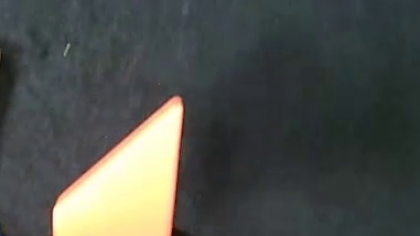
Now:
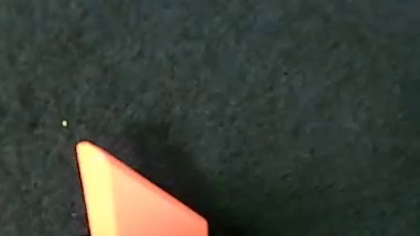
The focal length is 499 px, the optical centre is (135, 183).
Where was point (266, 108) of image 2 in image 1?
[210, 3]
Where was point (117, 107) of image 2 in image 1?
[99, 28]
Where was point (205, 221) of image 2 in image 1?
moved
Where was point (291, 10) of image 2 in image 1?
out of view
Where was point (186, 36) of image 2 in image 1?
out of view
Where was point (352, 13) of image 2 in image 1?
out of view
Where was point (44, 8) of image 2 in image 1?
out of view
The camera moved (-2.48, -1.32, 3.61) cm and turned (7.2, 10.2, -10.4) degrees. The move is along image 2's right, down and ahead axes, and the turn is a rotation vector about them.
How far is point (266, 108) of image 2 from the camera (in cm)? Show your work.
Match in image 1: (210, 3)
Lens distortion: small
With the camera's turn undone = (210, 3) rotated by (-7.2, -10.2, 10.4) degrees = (144, 81)
Disparity in x = 144 − 266 = -122 px
Pixels from centre = 144 − 135 = 9 px
Depth = (focal length × move right − pixels from centre × move ahead) ÷ disparity = (499 × (-2.48) − 9 × 3.61) ÷ (-122) = (-1237.52 − 32.49) ÷ (-122) = -1270.01 ÷ (-122) = 10.4 cm
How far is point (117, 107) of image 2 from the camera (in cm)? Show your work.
Match in image 1: (99, 28)
Lens distortion: small
With the camera's turn undone = (99, 28) rotated by (-7.2, -10.2, 10.4) degrees = (34, 80)
Disparity in x = 34 − 117 = -83 px
Pixels from centre = 34 − 135 = -101 px
Depth = (focal length × move right − pixels from centre × move ahead) ÷ disparity = (499 × (-2.48) − (-101) × 3.61) ÷ (-83) = (-1237.52 − (-364.61)) ÷ (-83) = -872.91 ÷ (-83) = 10.5 cm
